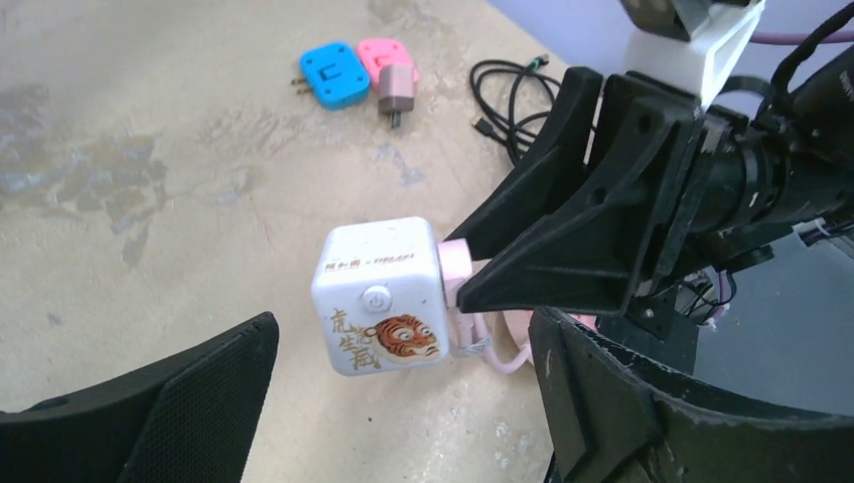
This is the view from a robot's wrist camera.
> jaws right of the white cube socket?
yes
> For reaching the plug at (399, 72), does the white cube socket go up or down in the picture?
up
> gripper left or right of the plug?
right
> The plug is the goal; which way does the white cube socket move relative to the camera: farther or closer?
farther
